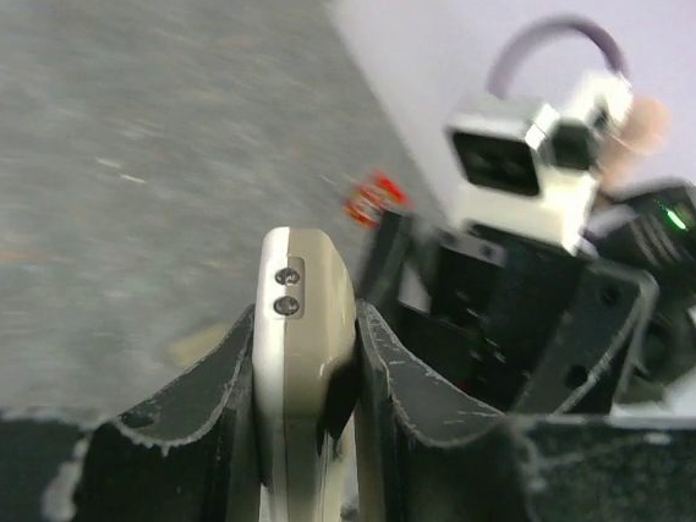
Seen from the camera, the point at [555, 37] lies at a depth of 75.9 cm.
The direct distance between the point at [555, 37] and the point at [540, 11] works out to 4.5 cm.
The point at [540, 11] lies at roughly 76.4 cm from the camera.
In the depth comparison of the point at [267, 330] and the point at [381, 240], the closer one is the point at [267, 330].
